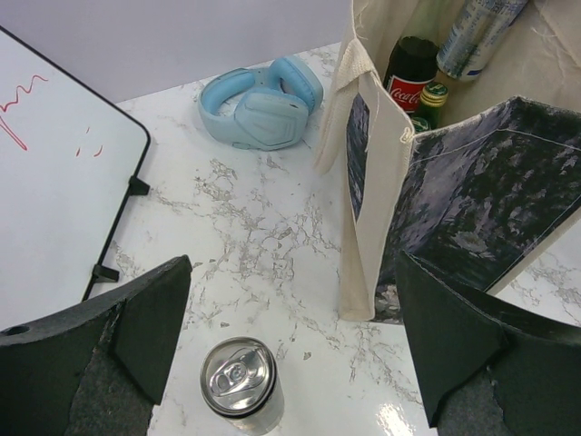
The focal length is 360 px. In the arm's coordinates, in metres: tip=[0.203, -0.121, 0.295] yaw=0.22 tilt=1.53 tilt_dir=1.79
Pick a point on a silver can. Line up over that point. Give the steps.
Silver can: at (238, 377)
Spot straight below the gripper: (290, 398)
Offset right in the image ≈ -0.039 m
Offset up in the image ≈ -0.012 m (measured in the arm's xy plane; from this camera angle, the point appears above the landing spot)
Image right, in the arm's axes = (cos(yaw), sin(yaw)) = (cos(0.22), sin(0.22)) = (0.976, 0.218)
Image up, in the arm's axes = (-sin(yaw), cos(yaw)) = (-0.218, 0.976)
Move = offset right × image right + offset up × image up = -0.039 × (0.976, 0.218) + (-0.012) × (-0.218, 0.976) = (-0.035, -0.020) m
New position = tip + move = (0.203, -0.121) + (-0.035, -0.020) = (0.168, -0.141) m
Length of the move = √((-0.035)² + (-0.020)²) = 0.040 m
Already lined up (within 0.02 m)? 0.040 ≥ 0.02, so no
